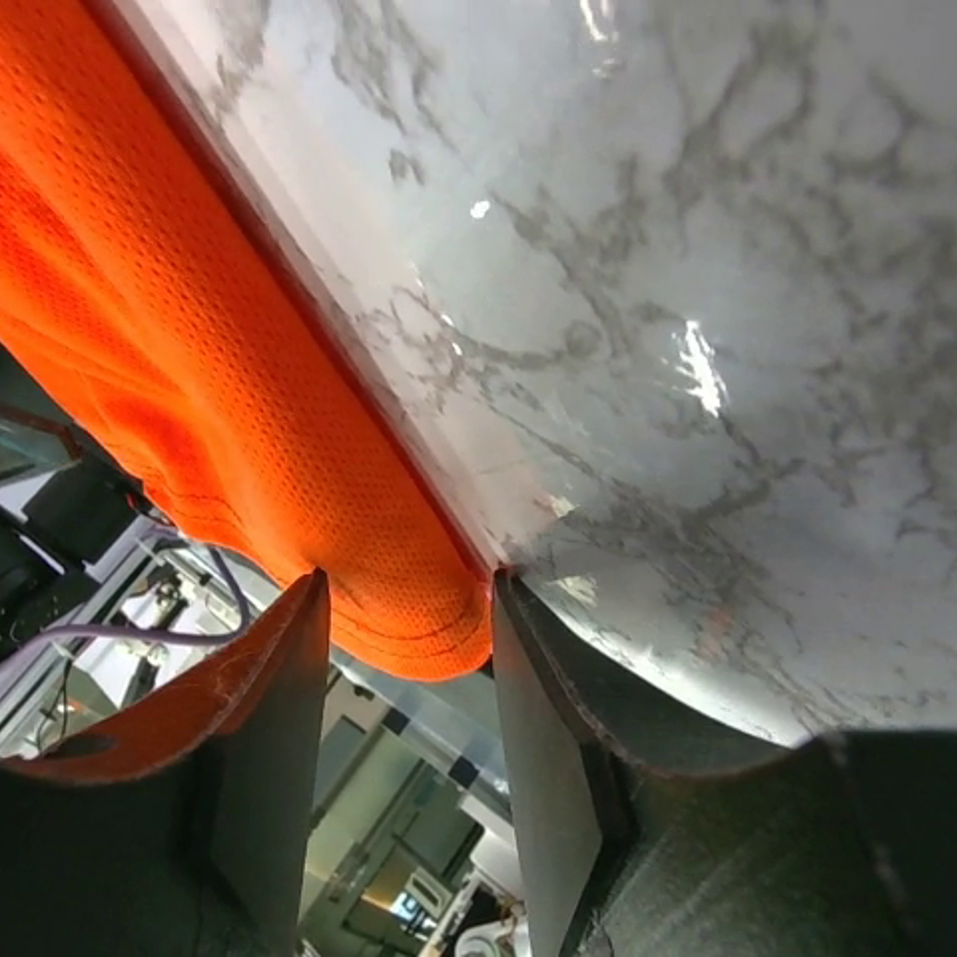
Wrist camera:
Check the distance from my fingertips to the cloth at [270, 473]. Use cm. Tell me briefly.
Distance from the claw tips to the cloth at [270, 473] is estimated at 4.1 centimetres.
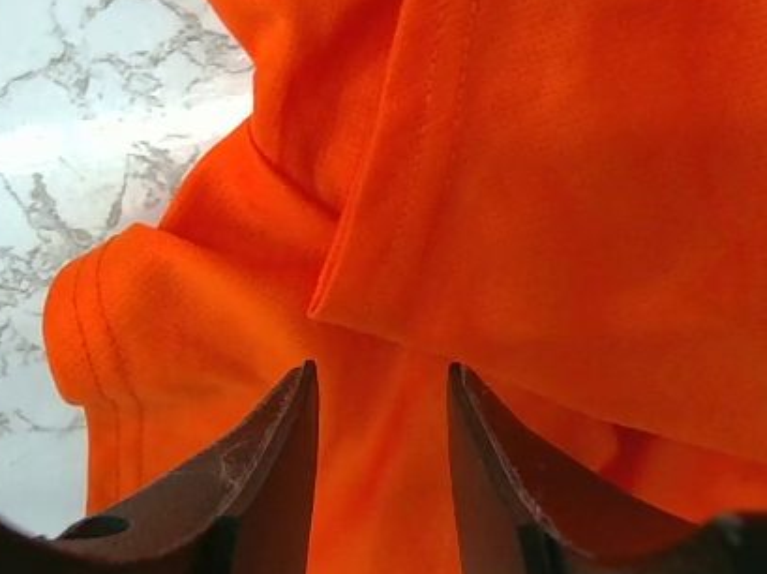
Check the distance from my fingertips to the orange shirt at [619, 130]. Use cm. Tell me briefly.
Distance from the claw tips to the orange shirt at [619, 130] is estimated at 7.2 centimetres.
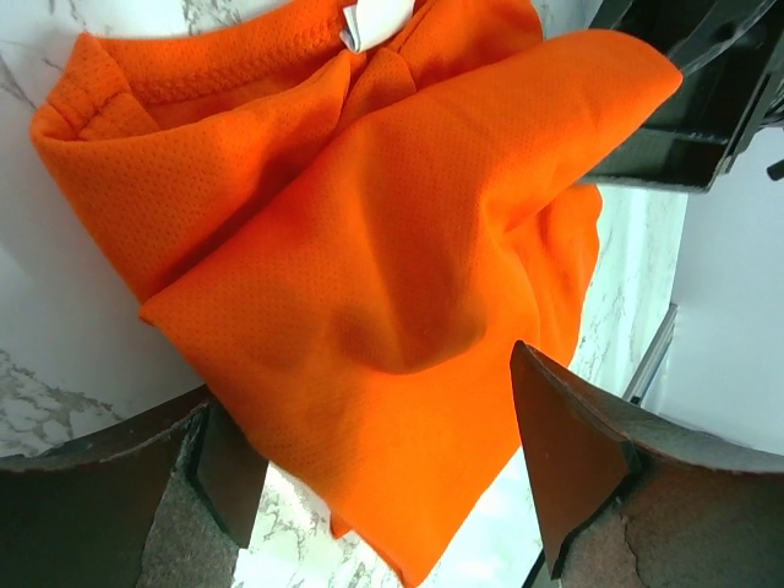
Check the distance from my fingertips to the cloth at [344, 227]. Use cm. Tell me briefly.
Distance from the claw tips to the cloth at [344, 227] is estimated at 5.2 centimetres.
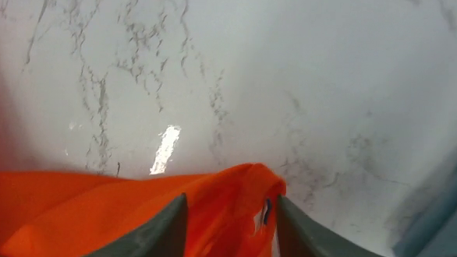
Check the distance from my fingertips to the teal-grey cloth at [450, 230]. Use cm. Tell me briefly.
Distance from the claw tips to the teal-grey cloth at [450, 230] is estimated at 11.9 centimetres.
